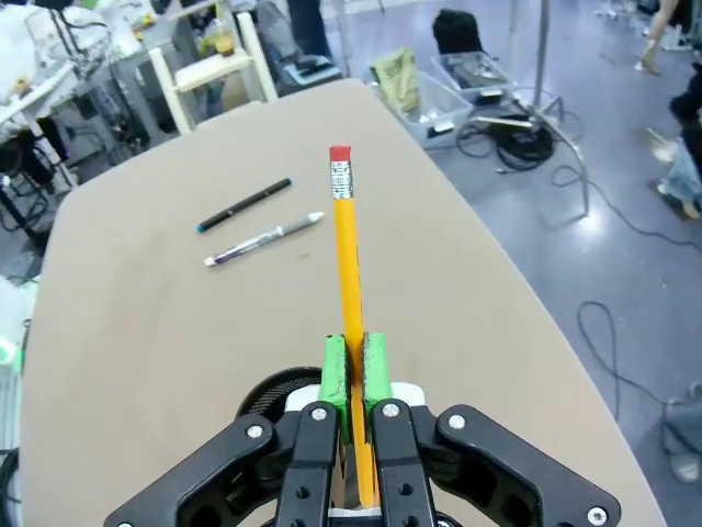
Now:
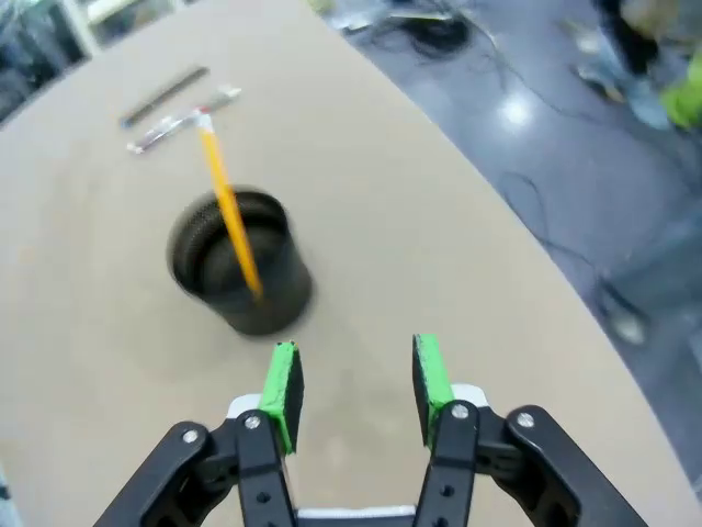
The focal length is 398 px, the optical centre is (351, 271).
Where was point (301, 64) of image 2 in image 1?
[391, 193]
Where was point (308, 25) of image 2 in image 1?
[401, 146]
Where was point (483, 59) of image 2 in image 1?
[564, 171]
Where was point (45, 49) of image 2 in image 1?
[132, 102]
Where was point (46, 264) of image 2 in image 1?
[99, 357]
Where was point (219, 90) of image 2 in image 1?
[301, 211]
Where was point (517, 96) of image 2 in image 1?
[595, 212]
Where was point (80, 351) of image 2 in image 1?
[122, 461]
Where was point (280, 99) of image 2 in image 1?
[366, 233]
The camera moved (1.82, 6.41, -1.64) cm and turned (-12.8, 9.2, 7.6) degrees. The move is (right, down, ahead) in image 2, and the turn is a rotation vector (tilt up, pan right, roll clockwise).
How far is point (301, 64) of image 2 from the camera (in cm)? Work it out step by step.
Match in image 1: (391, 193)
Lens distortion: too large to triangulate
Depth ≈ 44.2 cm
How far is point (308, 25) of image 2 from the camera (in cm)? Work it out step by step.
Match in image 1: (401, 146)
Lens distortion: too large to triangulate
Depth ≈ 47.7 cm
